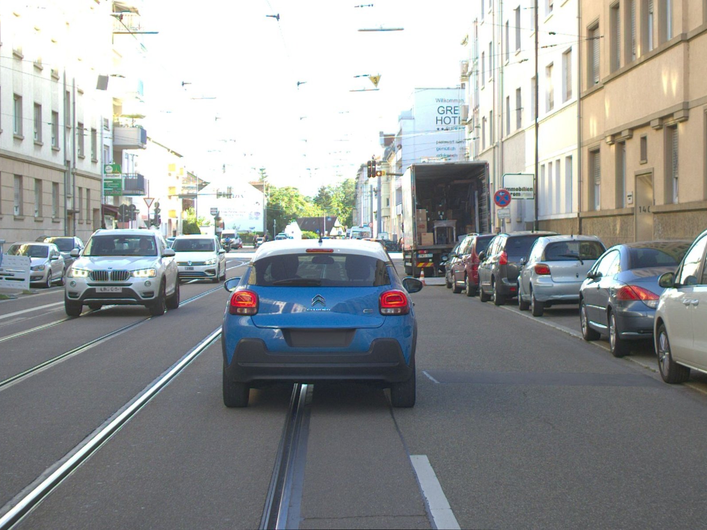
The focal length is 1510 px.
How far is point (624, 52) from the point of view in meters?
39.4

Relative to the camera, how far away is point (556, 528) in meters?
8.23

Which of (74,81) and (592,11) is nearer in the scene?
(592,11)

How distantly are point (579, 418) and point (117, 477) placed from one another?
493 centimetres

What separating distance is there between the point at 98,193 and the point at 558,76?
3224 cm

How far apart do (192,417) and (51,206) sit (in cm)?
5479

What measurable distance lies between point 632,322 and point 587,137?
92.1 ft

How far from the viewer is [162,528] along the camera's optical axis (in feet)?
26.6

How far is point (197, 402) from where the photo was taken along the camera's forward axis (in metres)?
14.0

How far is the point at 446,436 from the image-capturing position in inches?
459

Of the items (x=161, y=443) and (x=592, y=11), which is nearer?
(x=161, y=443)

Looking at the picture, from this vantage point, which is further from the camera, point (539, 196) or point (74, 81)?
point (74, 81)

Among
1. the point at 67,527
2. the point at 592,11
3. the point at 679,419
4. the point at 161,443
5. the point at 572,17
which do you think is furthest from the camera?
the point at 572,17

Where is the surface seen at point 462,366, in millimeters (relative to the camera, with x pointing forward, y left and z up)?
(17885, -1287, -1189)

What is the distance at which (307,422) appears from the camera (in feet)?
42.2

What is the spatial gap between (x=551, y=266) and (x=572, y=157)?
21678mm

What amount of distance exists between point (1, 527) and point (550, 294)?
68.0 feet

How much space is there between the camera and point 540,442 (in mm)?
11489

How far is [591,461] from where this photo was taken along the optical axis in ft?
34.8

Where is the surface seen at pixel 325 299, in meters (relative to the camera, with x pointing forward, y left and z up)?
(12.55, 0.23, -0.28)

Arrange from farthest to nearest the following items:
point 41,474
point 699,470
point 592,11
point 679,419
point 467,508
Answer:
point 592,11 → point 679,419 → point 699,470 → point 41,474 → point 467,508

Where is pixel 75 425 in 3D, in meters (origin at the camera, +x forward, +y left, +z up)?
(12.26, 2.25, -1.29)

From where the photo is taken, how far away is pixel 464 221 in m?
51.4
